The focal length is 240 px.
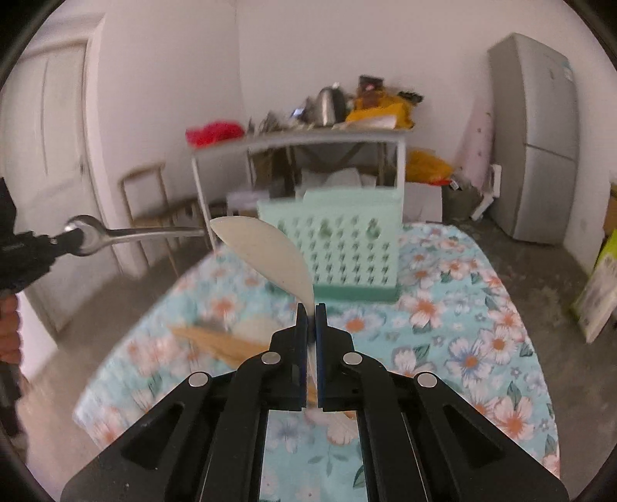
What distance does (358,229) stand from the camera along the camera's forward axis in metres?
0.28

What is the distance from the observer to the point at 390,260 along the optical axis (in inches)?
11.28

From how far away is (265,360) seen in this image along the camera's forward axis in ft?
0.26

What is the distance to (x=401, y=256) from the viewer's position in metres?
0.40

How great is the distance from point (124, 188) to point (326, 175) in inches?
54.68

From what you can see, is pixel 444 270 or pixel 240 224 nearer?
pixel 240 224

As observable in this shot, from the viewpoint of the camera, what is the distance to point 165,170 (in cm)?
146.3

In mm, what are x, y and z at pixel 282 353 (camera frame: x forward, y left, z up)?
(85, 12, -38)

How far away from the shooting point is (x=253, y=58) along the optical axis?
1793 millimetres

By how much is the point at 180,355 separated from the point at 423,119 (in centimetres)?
220.6

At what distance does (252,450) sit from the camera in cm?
4.2

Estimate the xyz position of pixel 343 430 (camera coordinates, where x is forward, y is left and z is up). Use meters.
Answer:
(0.162, -0.024, -0.151)

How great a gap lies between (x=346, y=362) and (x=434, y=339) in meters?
0.21

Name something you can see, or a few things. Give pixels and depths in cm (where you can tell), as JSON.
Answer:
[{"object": "white rice paddle", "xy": [266, 251], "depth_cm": 10.7}, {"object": "grey shelf table", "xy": [308, 140], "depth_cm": 90.1}, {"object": "grey fridge", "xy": [540, 135]}, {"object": "wooden chair", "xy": [146, 201], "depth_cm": 134.4}, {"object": "mint green perforated utensil basket", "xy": [347, 247], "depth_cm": 29.4}, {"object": "door", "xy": [50, 135]}]

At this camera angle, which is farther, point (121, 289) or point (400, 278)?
point (121, 289)

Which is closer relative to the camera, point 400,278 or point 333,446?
point 333,446

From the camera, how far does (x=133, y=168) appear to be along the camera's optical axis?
1194mm

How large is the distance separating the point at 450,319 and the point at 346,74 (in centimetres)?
217.6
